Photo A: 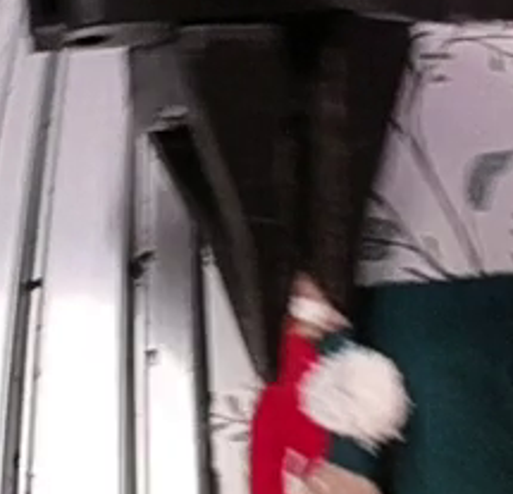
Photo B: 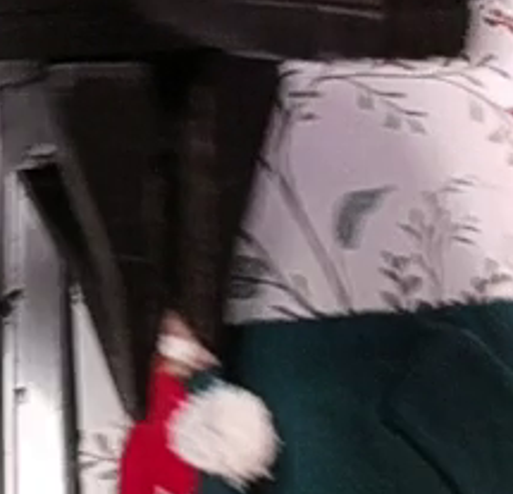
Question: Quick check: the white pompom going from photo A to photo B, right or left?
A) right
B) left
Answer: B

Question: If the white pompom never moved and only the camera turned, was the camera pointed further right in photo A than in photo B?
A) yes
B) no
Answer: B

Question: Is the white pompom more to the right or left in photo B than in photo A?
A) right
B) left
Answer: B

